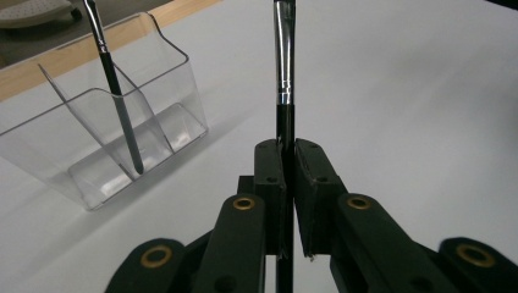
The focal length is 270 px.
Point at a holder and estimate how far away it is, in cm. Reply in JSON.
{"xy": [65, 145], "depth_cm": 16.8}
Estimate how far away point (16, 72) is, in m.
0.353
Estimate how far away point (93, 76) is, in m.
0.213
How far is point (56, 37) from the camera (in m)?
1.411
